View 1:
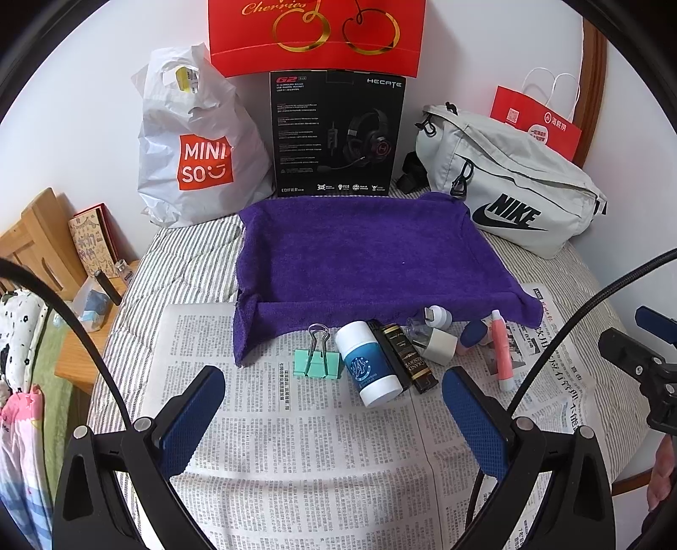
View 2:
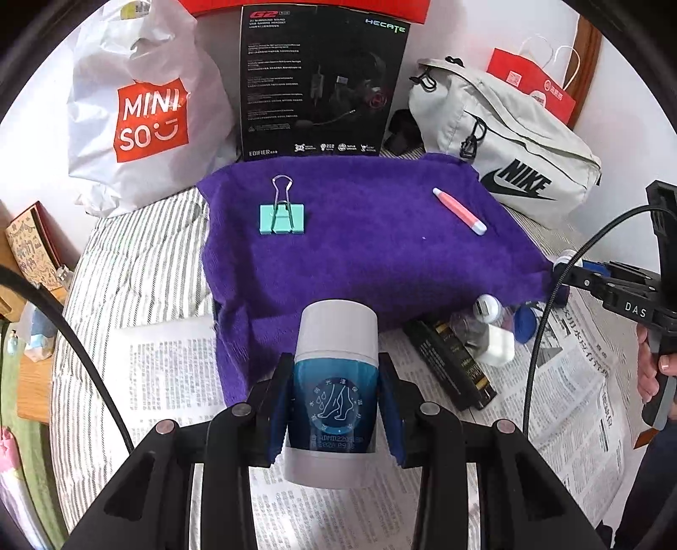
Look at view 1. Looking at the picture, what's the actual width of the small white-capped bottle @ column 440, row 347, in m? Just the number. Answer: 0.031
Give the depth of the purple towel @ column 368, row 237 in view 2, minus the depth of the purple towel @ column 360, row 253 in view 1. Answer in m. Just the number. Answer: -0.096
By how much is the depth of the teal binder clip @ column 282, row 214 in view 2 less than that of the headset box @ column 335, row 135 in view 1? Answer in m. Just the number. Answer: 0.134
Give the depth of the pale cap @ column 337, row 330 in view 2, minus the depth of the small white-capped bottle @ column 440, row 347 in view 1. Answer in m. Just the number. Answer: -0.133
